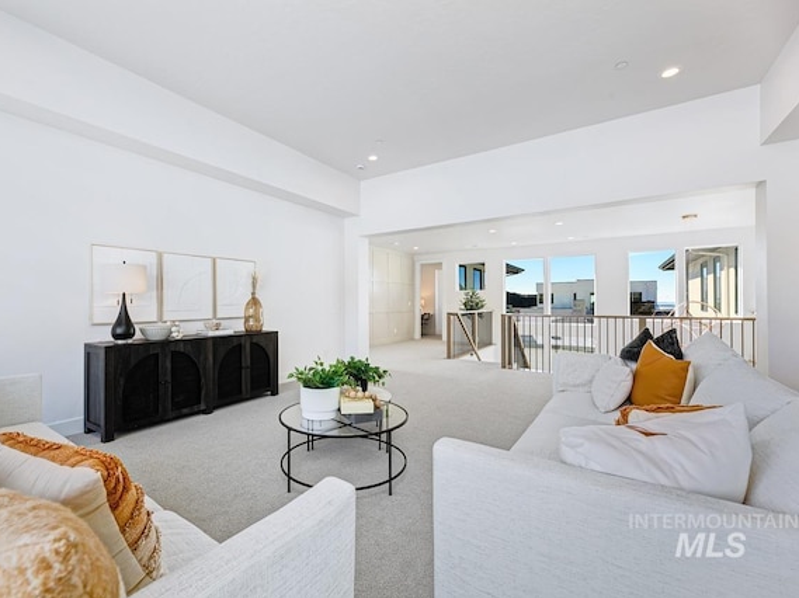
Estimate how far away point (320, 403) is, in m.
2.229
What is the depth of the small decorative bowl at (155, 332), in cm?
328.5
